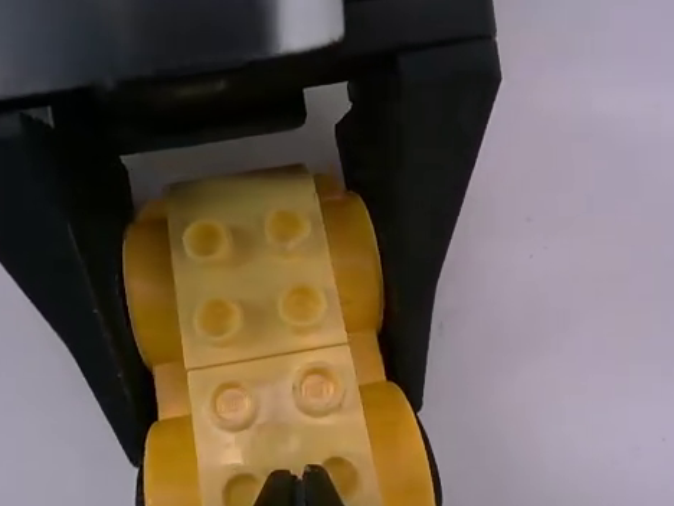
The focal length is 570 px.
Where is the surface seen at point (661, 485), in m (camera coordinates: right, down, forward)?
(0.080, 0.057, 0.140)

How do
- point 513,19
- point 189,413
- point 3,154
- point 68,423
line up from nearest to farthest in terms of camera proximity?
1. point 3,154
2. point 189,413
3. point 68,423
4. point 513,19

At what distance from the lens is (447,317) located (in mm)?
153

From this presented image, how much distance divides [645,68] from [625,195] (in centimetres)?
5.0

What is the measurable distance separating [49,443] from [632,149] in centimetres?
18.5

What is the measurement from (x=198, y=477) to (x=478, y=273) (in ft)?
0.31

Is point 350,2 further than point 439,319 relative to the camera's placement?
No

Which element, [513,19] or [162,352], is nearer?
[162,352]

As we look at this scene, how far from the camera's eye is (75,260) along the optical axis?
9.8 centimetres

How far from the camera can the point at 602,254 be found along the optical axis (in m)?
0.17

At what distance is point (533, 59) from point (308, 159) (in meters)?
0.08

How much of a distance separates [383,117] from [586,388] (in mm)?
92

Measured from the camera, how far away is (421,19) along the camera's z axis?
9.6 centimetres

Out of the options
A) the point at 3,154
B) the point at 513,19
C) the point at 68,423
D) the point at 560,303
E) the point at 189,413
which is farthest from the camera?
the point at 513,19

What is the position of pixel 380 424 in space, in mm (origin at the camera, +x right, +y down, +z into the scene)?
(8, 33, 109)

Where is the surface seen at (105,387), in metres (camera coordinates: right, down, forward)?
(-0.046, 0.027, 0.108)

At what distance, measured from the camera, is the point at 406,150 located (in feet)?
0.34

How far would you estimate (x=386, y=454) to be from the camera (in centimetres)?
10.6

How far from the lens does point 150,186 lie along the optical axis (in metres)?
0.16

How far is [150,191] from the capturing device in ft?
0.53

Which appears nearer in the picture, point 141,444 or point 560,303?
point 141,444

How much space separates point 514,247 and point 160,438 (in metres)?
0.11

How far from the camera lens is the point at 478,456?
5.46 inches
